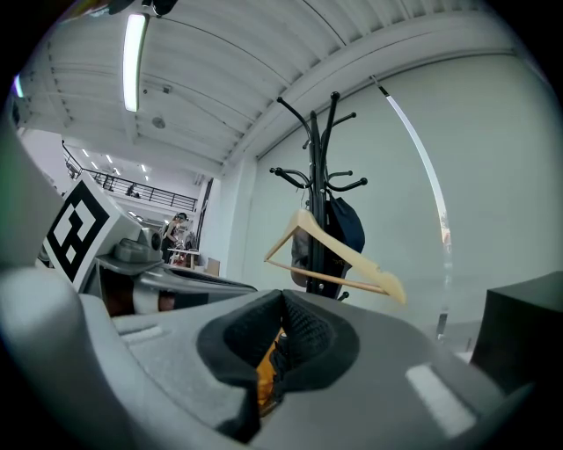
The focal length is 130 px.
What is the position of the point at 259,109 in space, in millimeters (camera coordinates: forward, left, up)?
(1409, 293, 1501)

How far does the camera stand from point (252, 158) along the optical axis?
6.185 feet

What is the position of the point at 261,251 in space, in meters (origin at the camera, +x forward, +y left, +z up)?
(1.340, 0.213, -0.286)

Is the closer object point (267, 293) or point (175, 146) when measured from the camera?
point (267, 293)

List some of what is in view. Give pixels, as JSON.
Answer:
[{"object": "hanger", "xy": [353, 254]}]

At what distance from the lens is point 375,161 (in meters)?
0.663

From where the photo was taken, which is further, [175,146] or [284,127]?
[175,146]

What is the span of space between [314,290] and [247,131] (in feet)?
7.186

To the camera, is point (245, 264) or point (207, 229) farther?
point (207, 229)

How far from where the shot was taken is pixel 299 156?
1.207 metres

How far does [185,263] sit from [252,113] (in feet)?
10.042

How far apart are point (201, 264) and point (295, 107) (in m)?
3.284

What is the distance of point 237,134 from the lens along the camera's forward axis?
1812 mm

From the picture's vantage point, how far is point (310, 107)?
1116 millimetres

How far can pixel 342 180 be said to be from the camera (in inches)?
32.21

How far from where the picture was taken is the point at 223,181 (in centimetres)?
248.1

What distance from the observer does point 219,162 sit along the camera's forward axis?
8.202ft

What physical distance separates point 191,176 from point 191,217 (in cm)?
193.5
